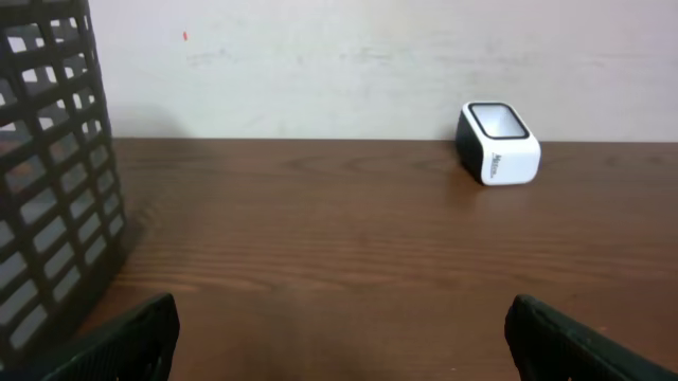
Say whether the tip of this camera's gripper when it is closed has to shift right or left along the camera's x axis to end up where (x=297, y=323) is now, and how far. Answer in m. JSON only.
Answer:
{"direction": "left", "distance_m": 0.036}

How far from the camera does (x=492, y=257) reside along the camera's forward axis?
1.191ft

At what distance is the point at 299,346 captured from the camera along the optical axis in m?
0.270

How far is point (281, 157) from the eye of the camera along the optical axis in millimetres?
553

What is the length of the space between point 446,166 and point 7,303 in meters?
0.506

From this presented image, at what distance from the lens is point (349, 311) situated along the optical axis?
0.983ft

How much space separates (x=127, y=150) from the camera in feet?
1.839

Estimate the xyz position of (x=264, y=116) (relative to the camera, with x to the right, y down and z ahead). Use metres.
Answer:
(-0.134, -0.129, 0.596)

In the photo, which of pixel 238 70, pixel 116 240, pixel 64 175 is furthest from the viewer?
pixel 238 70

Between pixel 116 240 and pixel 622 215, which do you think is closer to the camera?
pixel 116 240

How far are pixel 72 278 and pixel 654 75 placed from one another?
85.5cm

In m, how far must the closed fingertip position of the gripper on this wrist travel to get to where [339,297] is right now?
0.226

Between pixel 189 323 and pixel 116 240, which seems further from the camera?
pixel 116 240

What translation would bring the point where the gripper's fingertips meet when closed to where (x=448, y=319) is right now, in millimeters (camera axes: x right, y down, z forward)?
(93, 77, 200)

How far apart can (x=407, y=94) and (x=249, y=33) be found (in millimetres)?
272

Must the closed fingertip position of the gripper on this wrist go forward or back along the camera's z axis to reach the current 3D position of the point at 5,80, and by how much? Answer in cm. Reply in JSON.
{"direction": "forward", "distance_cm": 9.6}

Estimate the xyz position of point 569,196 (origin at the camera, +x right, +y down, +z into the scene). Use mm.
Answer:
(316, 7, 473)

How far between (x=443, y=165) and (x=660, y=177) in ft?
1.105

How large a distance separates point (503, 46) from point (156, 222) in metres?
0.569

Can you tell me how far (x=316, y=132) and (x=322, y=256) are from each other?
0.311 meters

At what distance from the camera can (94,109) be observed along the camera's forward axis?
0.273m

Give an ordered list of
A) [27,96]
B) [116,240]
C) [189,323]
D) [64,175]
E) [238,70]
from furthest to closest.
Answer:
1. [238,70]
2. [116,240]
3. [189,323]
4. [64,175]
5. [27,96]

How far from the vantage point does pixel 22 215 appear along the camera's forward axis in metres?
0.210

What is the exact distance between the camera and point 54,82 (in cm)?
22.9

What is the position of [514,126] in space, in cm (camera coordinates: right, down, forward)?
(25.0, -9.4, 49.5)

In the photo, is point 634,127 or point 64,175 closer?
point 64,175

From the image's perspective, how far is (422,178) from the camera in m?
0.507
